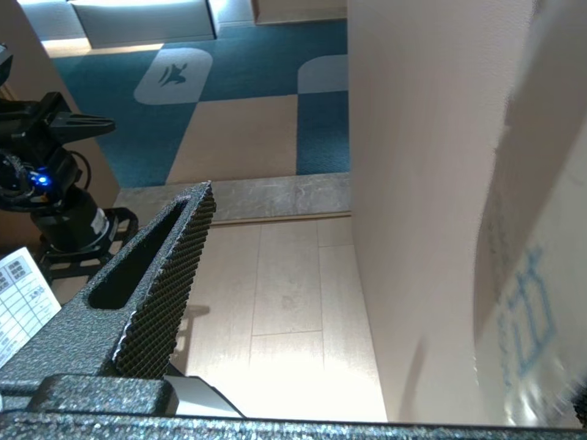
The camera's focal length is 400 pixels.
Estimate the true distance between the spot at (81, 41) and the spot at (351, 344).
9.5 feet
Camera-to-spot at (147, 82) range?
7.8 feet
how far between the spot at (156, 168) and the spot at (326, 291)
3.2 feet
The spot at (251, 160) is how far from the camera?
5.5 feet
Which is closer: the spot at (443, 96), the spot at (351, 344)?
the spot at (443, 96)
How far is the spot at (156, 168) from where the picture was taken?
5.7 feet
